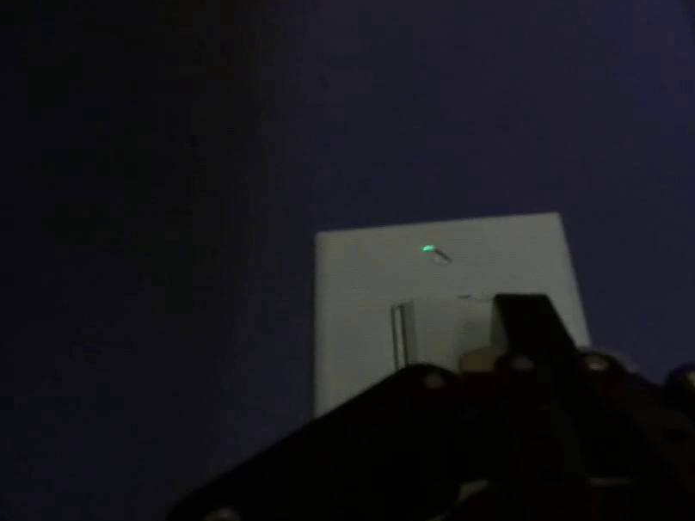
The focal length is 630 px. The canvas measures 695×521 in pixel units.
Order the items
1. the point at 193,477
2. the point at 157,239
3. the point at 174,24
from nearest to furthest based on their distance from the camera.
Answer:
1. the point at 193,477
2. the point at 157,239
3. the point at 174,24

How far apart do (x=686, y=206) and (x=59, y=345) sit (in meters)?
0.20

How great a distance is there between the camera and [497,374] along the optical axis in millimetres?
122

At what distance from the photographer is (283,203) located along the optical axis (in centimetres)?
21.0

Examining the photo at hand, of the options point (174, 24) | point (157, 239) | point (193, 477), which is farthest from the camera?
point (174, 24)

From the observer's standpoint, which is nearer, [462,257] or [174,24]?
[462,257]

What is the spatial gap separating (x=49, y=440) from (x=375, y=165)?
0.13 m

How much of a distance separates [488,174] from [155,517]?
0.469 feet

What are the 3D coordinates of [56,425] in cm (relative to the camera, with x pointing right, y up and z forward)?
(-8.0, -4.6, 18.2)

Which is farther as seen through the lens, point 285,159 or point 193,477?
point 285,159

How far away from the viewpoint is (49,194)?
219 mm

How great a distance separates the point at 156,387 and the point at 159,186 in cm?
6.9

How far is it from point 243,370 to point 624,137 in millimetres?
149

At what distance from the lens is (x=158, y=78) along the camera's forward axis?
24.0 centimetres

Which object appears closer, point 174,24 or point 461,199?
point 461,199

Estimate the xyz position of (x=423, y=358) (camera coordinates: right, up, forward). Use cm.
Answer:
(2.2, -2.8, 17.9)

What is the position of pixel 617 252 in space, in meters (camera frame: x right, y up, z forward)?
(0.085, 0.003, 0.193)

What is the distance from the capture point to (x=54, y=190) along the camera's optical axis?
0.22 m

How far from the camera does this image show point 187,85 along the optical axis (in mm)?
237

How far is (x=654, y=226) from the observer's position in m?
0.20

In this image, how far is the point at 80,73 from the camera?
24.3cm

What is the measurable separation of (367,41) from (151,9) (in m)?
0.09

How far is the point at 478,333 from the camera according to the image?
7.17 inches
